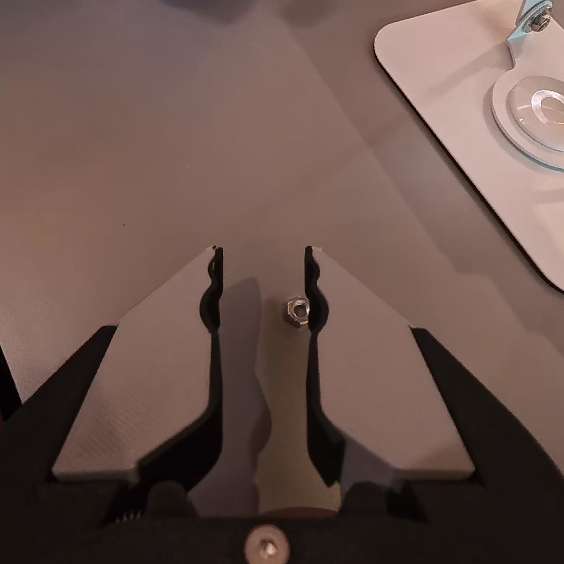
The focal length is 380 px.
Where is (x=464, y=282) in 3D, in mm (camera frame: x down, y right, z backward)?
(1, 101, -217)

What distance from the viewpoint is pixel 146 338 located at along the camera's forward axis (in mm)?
88

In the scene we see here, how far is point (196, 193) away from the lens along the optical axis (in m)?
0.21

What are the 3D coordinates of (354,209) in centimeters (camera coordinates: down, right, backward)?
(-4.1, 4.1, -22.1)

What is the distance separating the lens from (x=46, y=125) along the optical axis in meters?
0.20

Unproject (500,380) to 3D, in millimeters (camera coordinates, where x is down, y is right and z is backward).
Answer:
(51, 111, -200)

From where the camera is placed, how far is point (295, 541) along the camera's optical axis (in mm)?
50

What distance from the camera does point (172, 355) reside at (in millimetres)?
84

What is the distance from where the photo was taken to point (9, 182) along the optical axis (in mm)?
188

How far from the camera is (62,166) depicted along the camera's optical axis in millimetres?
197

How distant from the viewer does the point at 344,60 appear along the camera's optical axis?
0.26m

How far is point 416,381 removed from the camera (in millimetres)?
80
